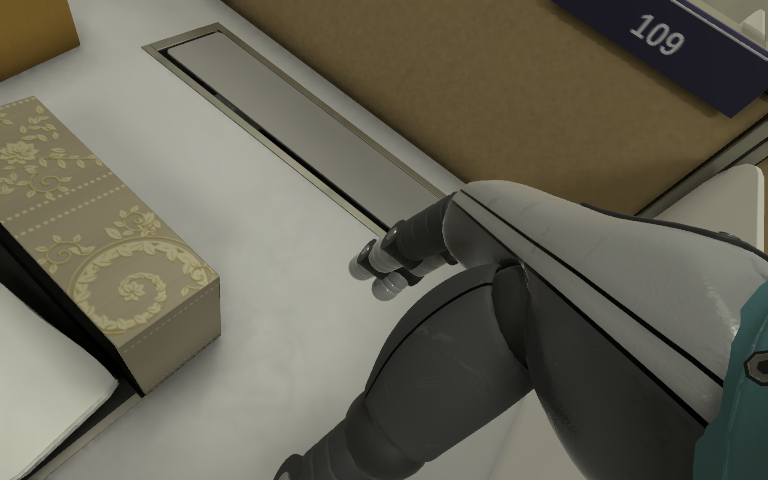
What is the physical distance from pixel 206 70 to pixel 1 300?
0.350 m

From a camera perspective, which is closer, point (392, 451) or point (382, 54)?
point (392, 451)

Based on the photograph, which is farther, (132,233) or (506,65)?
(506,65)

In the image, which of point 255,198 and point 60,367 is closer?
point 60,367

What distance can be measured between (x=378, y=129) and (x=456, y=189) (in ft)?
0.447

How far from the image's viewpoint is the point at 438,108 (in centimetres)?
53.5

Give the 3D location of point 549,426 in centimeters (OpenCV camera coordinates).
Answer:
(13.5, 15.2, 33.9)

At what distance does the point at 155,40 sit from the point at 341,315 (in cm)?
43.8

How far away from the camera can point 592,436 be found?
2.42 inches

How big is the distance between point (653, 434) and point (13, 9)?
0.590 meters

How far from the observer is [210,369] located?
0.346 m

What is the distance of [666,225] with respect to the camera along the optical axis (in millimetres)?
76

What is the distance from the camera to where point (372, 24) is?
1.699 ft

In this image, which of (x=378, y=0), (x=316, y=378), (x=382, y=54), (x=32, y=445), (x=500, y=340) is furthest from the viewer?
(x=382, y=54)

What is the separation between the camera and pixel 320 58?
1.955 feet

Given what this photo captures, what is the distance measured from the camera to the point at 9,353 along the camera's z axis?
0.950 ft

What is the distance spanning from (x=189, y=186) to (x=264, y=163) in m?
0.087

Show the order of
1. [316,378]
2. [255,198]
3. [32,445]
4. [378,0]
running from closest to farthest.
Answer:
[32,445] < [316,378] < [255,198] < [378,0]

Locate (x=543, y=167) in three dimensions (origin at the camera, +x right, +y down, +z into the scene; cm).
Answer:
(19.2, -8.7, 50.1)

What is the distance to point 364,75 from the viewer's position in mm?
570

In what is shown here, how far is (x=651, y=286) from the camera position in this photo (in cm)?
6.1

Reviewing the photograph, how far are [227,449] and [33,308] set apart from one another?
189 millimetres

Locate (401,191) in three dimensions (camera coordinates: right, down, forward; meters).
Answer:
(0.022, -0.061, 0.521)
